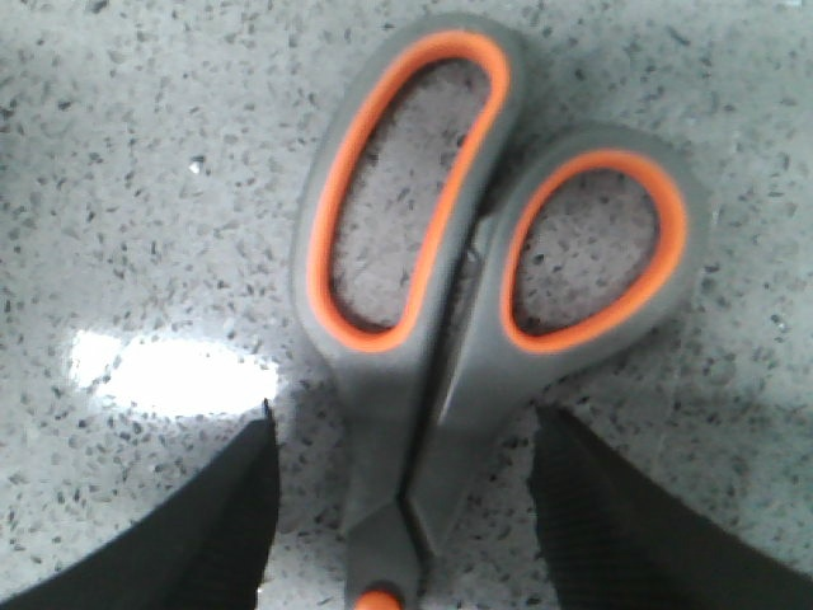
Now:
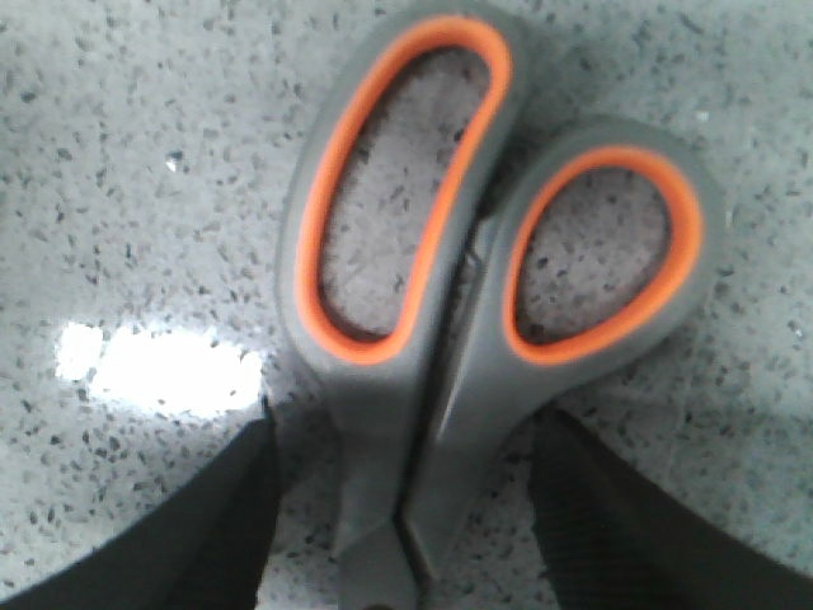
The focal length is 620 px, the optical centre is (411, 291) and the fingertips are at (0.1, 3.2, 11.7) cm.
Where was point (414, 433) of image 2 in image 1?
[417, 418]
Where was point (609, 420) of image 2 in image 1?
[601, 407]
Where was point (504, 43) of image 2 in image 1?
[503, 55]
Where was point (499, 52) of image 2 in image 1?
[499, 63]
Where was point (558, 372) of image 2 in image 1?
[552, 362]
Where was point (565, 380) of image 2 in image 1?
[559, 369]
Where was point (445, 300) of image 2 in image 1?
[447, 293]
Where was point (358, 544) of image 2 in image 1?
[365, 522]
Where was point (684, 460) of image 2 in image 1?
[672, 446]
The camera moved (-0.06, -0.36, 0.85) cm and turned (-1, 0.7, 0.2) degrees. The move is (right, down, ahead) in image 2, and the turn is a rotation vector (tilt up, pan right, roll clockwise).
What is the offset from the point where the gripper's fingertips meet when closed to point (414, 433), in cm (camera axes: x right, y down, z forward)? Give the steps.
Same point in image 1: (417, 418)
Lens distortion: small
Corrected for the turn = (417, 418) rotated by (1, -0.7, -0.2) degrees = (410, 407)
Disparity in y = 407 - 433 = -26 px
Pixels from centre = 407 - 291 = 116 px
Depth = (focal length × move down - pixels from centre × move ahead) / disparity = (620 × (-0.36) - 116 × 0.85) / (-26) = (-223.2 - 98.6) / (-26) = -321.8 / (-26) = 12.4 cm
Right of the camera = (x - centre x) × depth / focal length = (414 - 411) × 12.4 / 620 = 0.1 cm
Down from the camera = (y - centre y) × depth / focal length = (433 - 291) × 12.4 / 620 = 2.8 cm
From the fingertips = (right, down, depth) - fingertips = (0.1, 2.8, 12.4) - (0.1, 3.2, 11.7) = (0.0, -0.4, 0.7) cm
Between the fingers? maybe
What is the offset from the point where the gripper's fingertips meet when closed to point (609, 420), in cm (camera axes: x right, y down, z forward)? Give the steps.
Same point in image 1: (601, 407)
Lens distortion: small
Corrected for the turn = (601, 407) rotated by (1, -0.7, -0.2) degrees = (593, 395)
Disparity in y = 395 - 420 = -25 px
Pixels from centre = 395 - 291 = 104 px
Depth = (focal length × move down - pixels from centre × move ahead) / disparity = (620 × (-0.36) - 104 × 0.85) / (-25) = (-223.2 - 88.4) / (-25) = -311.6 / (-25) = 12.5 cm
Right of the camera = (x - centre x) × depth / focal length = (609 - 411) × 12.5 / 620 = 4.0 cm
Down from the camera = (y - centre y) × depth / focal length = (420 - 291) × 12.5 / 620 = 2.6 cm
From the fingertips = (right, down, depth) - fingertips = (4.0, 2.6, 12.5) - (0.1, 3.2, 11.7) = (3.9, -0.6, 0.8) cm
Between the fingers? maybe
